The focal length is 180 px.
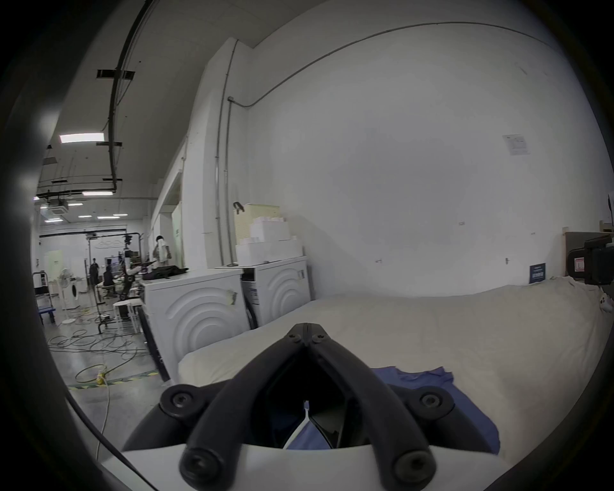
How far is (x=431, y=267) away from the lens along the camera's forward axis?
3.495 feet

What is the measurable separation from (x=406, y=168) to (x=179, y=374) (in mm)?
1740

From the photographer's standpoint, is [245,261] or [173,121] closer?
[245,261]

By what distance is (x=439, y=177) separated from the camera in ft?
3.203

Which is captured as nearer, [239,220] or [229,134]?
[239,220]

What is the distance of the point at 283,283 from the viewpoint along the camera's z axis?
1292mm

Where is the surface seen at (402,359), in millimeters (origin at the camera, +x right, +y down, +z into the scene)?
(322, 384, 482)

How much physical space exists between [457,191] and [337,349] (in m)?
1.368

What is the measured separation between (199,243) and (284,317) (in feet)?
4.328

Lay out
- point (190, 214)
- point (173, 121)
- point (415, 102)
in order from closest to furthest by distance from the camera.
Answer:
point (415, 102) → point (190, 214) → point (173, 121)

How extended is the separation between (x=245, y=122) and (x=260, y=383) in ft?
9.747

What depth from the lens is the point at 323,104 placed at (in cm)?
144.7

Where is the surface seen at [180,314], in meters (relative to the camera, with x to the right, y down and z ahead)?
(-0.597, 0.322, 0.674)

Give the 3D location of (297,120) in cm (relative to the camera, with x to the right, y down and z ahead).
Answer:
(-11.2, -135.9, 164.9)

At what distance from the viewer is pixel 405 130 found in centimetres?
106.0

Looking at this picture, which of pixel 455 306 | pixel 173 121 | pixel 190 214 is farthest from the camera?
pixel 173 121

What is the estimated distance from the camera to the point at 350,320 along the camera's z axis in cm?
89.2

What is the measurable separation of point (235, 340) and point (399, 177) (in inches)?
57.12

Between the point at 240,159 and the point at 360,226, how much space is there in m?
1.765

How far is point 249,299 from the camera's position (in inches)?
44.49

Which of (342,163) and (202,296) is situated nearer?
(202,296)

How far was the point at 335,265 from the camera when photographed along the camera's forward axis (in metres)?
1.526

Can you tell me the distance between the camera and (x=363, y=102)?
3.984 feet
